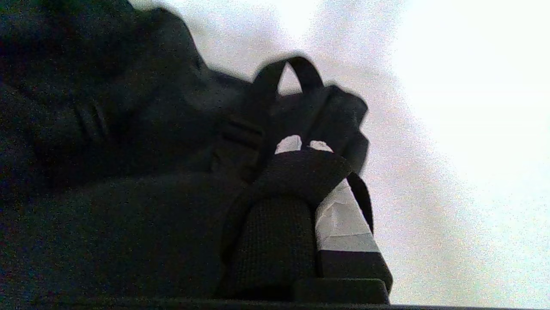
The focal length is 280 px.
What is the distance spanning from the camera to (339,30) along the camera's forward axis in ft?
1.339

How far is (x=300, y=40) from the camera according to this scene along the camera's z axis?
1.381ft

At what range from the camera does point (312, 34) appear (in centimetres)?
41.4

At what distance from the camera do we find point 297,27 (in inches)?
16.13
